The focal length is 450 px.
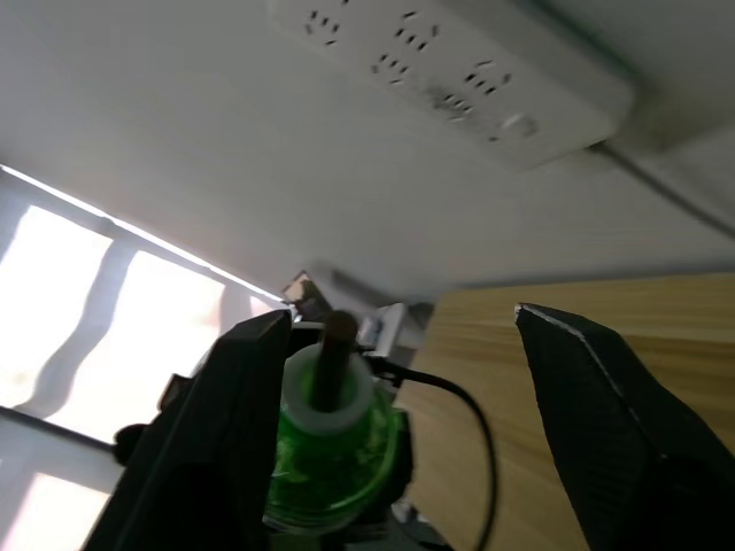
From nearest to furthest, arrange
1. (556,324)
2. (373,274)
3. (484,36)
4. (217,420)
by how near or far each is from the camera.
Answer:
1. (217,420)
2. (556,324)
3. (484,36)
4. (373,274)

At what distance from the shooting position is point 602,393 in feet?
0.23

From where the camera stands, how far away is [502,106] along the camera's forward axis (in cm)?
22.9

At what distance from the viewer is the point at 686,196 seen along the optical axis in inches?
10.98

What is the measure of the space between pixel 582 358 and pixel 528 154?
0.687 ft

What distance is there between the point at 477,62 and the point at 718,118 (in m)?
0.13

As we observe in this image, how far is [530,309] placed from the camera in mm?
102

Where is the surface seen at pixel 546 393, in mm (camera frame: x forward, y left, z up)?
(92, -36, -24)

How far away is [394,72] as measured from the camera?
0.24m

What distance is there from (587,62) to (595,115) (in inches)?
0.98

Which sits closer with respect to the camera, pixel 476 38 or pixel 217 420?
pixel 217 420

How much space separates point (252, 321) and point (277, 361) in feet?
0.04

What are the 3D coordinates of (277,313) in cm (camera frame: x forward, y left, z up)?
(9.8, 2.1, -0.9)

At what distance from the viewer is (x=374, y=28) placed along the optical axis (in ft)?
0.70

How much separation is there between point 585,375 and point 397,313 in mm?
894

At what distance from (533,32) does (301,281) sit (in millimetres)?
824

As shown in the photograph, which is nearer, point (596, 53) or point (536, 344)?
point (536, 344)

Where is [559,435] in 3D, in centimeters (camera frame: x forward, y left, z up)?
(8.4, -3.6, -3.0)

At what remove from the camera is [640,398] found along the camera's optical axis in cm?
6.5

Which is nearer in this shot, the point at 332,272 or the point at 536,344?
the point at 536,344

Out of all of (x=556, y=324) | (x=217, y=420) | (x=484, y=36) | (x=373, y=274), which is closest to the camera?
(x=217, y=420)

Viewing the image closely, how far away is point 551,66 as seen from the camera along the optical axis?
199 millimetres

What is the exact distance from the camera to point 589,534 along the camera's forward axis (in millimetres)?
74
